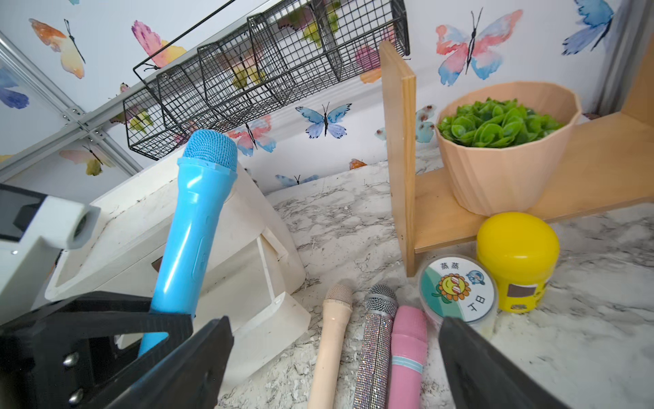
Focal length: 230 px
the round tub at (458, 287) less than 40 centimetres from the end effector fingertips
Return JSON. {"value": true}
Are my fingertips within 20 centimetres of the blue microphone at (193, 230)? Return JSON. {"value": true}
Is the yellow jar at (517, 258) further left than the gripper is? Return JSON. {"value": false}
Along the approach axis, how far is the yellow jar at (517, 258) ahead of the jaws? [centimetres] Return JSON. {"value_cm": 13.1}
